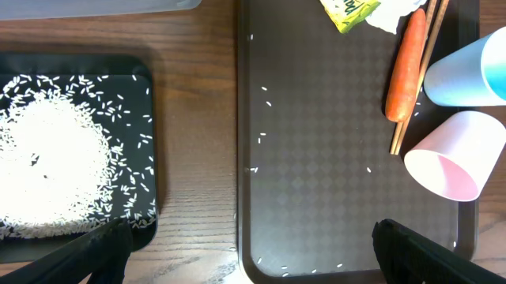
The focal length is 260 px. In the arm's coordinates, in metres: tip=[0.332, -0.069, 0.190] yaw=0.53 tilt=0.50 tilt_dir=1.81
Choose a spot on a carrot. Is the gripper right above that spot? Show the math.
Carrot: pixel (401, 97)
Going straight down, the gripper lands at: (227, 175)
Error right in the image ≈ 0.193 m
Error up in the image ≈ 0.090 m
Image right, in the arm's axes = (cos(yaw), sin(yaw)) = (cos(0.53), sin(0.53)) = (0.863, 0.506)
Image up, in the arm's axes = (-sin(yaw), cos(yaw)) = (-0.506, 0.863)
Move = error right × image right + error up × image up = 0.193 × (0.863, 0.506) + 0.090 × (-0.506, 0.863) = (0.121, 0.175) m
New position = tip + move = (0.332, -0.069) + (0.121, 0.175) = (0.453, 0.106) m
Distance to move = √(0.121² + 0.175²) = 0.213 m
Lined up (within 0.02 m)? 0.213 ≥ 0.02, so no
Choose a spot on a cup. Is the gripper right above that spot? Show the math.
Cup: pixel (459, 160)
Going straight down, the gripper lands at: (227, 175)
Error right in the image ≈ 0.223 m
Error up in the image ≈ 0.021 m
Image right, in the arm's axes = (cos(yaw), sin(yaw)) = (cos(0.53), sin(0.53)) = (0.863, 0.506)
Image up, in the arm's axes = (-sin(yaw), cos(yaw)) = (-0.506, 0.863)
Move = error right × image right + error up × image up = 0.223 × (0.863, 0.506) + 0.021 × (-0.506, 0.863) = (0.182, 0.131) m
New position = tip + move = (0.332, -0.069) + (0.182, 0.131) = (0.514, 0.062) m
Distance to move = √(0.182² + 0.131²) = 0.224 m
Lined up (within 0.02 m)? 0.224 ≥ 0.02, so no
